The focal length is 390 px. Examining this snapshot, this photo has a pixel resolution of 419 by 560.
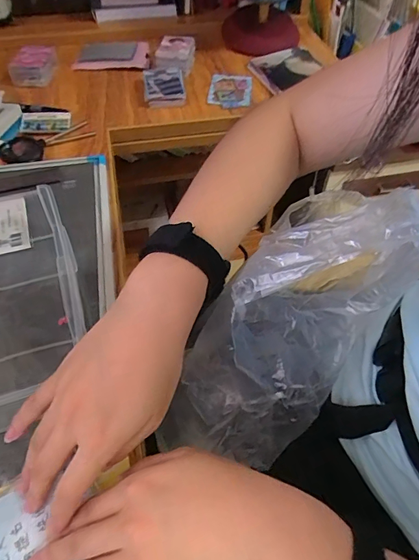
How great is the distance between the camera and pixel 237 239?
30.6cm

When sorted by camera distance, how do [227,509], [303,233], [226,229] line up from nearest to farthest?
[227,509] < [303,233] < [226,229]

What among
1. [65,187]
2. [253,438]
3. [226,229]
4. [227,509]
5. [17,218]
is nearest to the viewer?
[227,509]

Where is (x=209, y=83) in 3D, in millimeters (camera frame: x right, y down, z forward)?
(-1, -354, 712)

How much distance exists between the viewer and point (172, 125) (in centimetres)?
62.0

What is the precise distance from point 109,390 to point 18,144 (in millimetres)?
464

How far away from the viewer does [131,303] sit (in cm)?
24.3

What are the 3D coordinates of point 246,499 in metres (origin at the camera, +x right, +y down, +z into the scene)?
(0.021, 0.124, 0.223)

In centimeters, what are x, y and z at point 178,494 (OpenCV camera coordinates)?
(-1.8, 12.1, 22.4)

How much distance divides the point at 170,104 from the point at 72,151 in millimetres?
185

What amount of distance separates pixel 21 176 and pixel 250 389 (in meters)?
0.400

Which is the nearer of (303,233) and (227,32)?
(303,233)

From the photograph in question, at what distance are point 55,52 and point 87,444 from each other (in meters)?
0.729

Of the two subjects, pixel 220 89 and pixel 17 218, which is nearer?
pixel 17 218

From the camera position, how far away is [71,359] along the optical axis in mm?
251

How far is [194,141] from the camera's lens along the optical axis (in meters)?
0.651

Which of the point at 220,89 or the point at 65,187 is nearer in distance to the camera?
the point at 65,187

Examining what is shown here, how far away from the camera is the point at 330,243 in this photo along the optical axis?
0.840 ft

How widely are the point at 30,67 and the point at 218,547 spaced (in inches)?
29.44

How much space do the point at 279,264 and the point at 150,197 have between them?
3.726 feet

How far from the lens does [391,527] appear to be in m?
0.354

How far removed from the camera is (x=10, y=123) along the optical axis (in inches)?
23.01

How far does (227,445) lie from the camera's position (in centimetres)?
36.4
